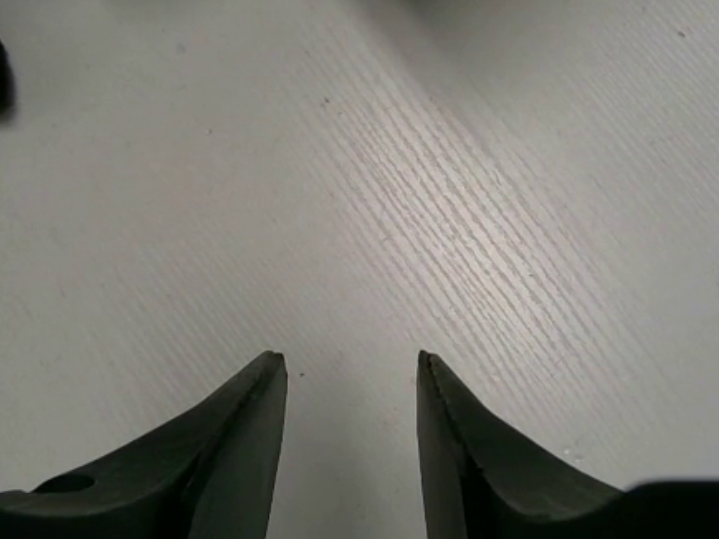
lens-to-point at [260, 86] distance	29 centimeters
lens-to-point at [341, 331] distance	28 centimeters
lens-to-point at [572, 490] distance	7 centimeters
